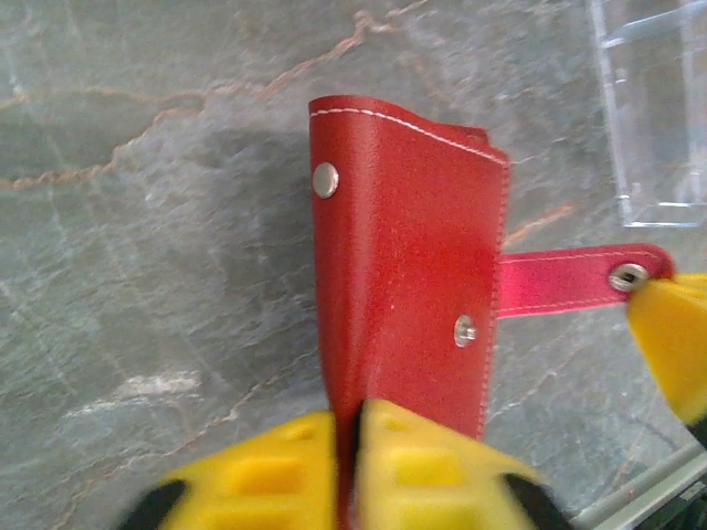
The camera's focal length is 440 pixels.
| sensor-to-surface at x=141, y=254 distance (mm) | 106 |
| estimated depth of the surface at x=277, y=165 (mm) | 121 |
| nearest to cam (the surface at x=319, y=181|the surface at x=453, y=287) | surface at x=319, y=181 |
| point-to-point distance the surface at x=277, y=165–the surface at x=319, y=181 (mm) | 43 |
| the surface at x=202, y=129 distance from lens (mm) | 109 |
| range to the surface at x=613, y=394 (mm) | 271 |
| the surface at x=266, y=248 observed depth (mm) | 124 |
